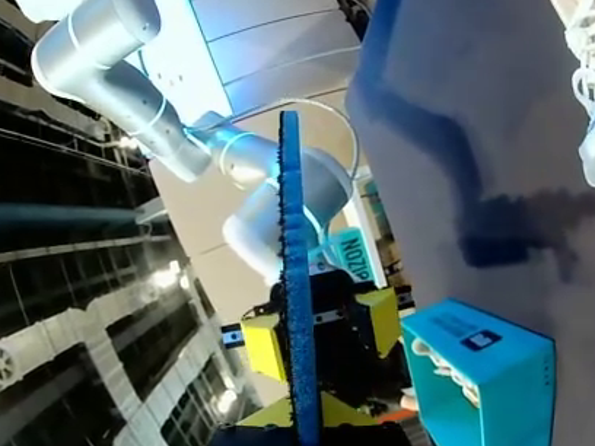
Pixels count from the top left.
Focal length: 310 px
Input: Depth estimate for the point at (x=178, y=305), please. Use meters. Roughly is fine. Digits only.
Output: 6.81
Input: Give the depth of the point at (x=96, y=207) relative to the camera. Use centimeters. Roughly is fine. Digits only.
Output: 497
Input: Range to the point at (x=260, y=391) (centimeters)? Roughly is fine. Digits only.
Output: 241
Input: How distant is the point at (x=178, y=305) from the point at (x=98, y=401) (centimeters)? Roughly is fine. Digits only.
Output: 332
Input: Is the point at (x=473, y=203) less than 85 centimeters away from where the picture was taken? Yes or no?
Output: Yes.
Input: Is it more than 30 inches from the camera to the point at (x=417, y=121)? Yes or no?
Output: No.
